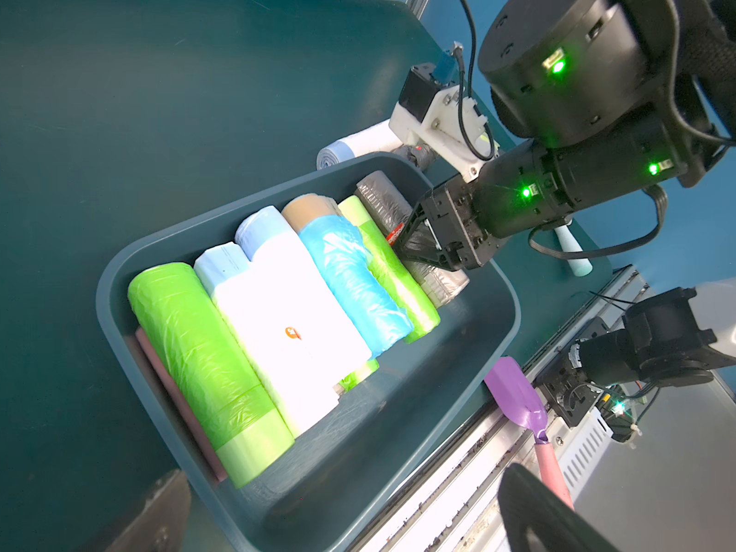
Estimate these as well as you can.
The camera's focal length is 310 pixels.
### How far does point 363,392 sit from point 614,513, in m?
about 0.347 m

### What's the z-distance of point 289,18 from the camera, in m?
about 0.531 m

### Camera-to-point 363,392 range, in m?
about 0.312 m

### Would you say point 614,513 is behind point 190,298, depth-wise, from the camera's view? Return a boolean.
true

